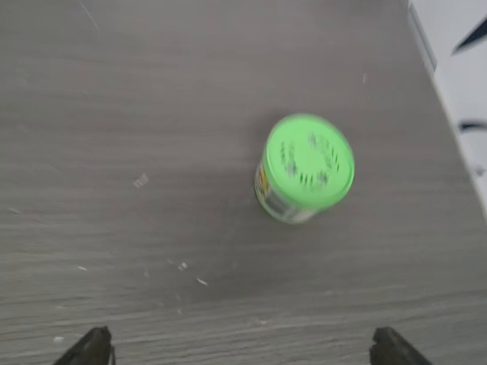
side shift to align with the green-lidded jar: right 4.3 cm
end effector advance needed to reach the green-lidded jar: 14.5 cm
